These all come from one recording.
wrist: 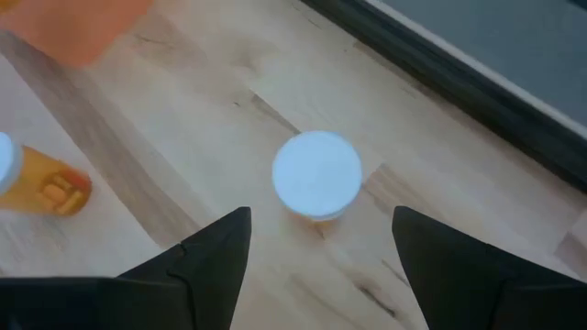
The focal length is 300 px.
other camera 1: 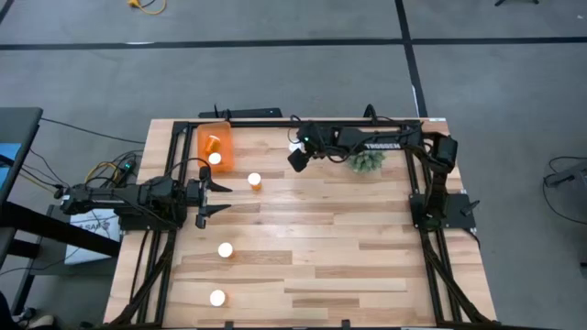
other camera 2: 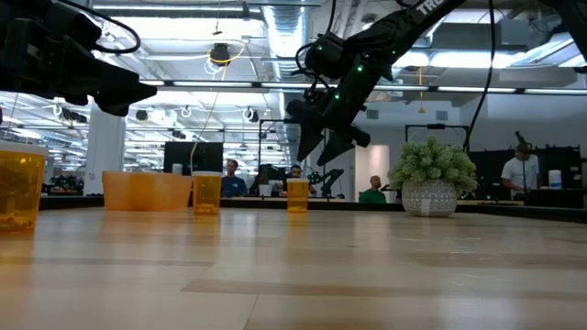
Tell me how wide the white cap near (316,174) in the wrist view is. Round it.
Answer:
5 cm.
